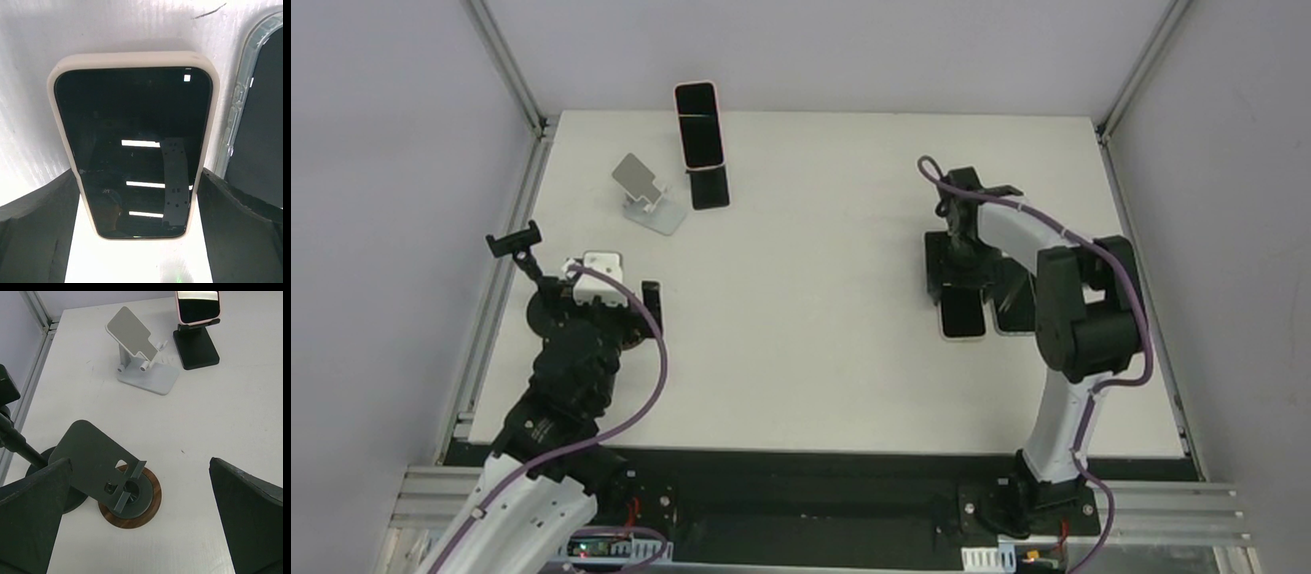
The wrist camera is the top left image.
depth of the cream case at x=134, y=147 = 118 millimeters.
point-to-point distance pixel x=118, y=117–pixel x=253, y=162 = 100 millimeters.
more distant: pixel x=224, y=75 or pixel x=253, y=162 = Pixel x=253, y=162.
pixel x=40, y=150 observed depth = 136 millimeters.
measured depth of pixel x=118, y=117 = 108 millimeters.
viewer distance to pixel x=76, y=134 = 114 millimeters.
